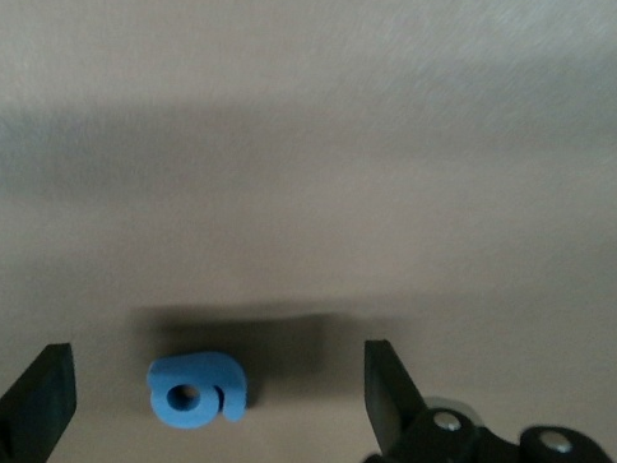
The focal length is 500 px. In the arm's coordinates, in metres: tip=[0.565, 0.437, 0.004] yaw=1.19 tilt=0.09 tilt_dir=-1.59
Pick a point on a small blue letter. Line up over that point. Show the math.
Small blue letter: at (196, 390)
Spot straight below the gripper: (223, 338)
Error right in the image ≈ -0.010 m
Error up in the image ≈ -0.019 m
Image right, in the arm's axes = (cos(yaw), sin(yaw)) = (cos(1.19), sin(1.19)) = (0.372, 0.928)
Image up, in the arm's axes = (-sin(yaw), cos(yaw)) = (-0.928, 0.372)
Move = error right × image right + error up × image up = -0.010 × (0.372, 0.928) + (-0.019) × (-0.928, 0.372) = (0.014, -0.016) m
New position = tip + move = (0.565, 0.437) + (0.014, -0.016) = (0.579, 0.421) m
Length of the move = √(0.014² + (-0.016)²) = 0.021 m
Lined up already (within 0.02 m)? 0.021 ≥ 0.02, so no
